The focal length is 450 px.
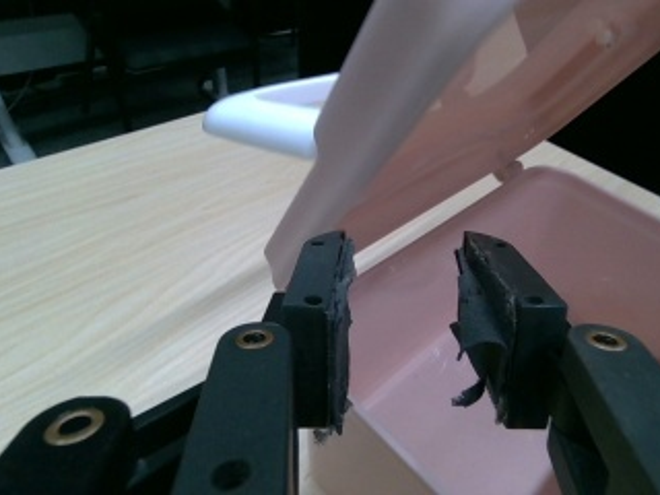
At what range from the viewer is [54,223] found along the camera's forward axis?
1.321ft

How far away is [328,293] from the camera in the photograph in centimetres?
7.7

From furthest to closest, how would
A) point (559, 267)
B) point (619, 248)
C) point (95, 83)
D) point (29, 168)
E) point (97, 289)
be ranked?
point (95, 83)
point (29, 168)
point (97, 289)
point (559, 267)
point (619, 248)

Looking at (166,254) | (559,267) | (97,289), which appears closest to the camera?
(559,267)

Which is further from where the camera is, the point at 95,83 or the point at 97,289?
the point at 95,83

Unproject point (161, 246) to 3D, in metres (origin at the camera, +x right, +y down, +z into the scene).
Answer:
(-0.141, -0.001, 0.388)

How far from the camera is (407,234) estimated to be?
0.416 m

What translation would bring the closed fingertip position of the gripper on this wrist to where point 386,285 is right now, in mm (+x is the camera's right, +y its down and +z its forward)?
(10, 13, 117)

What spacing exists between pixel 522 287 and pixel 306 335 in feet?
0.128

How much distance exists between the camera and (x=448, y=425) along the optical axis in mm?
280

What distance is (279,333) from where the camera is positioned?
2.80 inches

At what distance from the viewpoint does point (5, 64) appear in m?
1.380

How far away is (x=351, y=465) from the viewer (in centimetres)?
19.8

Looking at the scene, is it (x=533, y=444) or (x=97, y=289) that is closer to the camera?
(x=533, y=444)

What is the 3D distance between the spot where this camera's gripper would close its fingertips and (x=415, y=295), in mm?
158

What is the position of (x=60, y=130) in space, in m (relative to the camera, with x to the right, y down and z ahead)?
(-0.949, -0.414, 1.650)

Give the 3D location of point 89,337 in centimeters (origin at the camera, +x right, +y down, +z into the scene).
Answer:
(-16.5, 6.2, 32.0)

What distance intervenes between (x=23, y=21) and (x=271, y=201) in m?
1.364

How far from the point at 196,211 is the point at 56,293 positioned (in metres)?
0.131

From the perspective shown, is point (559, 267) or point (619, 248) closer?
point (619, 248)

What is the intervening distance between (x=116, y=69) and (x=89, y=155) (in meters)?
0.820

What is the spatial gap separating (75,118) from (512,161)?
6.038ft

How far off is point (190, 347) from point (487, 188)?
34.1 cm

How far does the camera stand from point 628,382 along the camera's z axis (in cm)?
5.7

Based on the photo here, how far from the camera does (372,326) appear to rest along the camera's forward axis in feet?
0.821

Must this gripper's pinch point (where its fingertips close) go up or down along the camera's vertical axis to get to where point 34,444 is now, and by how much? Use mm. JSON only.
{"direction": "down", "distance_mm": 17}

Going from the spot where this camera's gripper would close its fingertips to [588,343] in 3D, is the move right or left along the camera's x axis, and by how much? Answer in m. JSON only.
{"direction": "right", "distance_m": 0.021}
